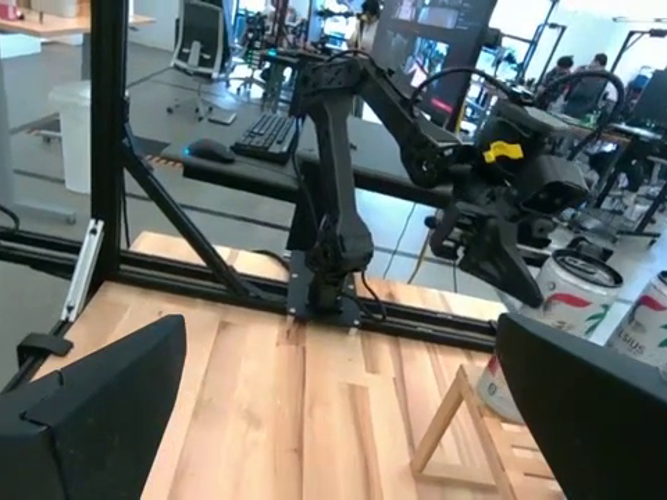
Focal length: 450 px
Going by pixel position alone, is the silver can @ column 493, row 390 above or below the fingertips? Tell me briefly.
The silver can @ column 493, row 390 appears below the fingertips in the frame.
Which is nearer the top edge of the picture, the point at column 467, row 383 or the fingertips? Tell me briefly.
The fingertips are nearer the top of the picture than the point at column 467, row 383.
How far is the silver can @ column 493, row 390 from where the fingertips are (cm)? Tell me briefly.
38.2 cm.
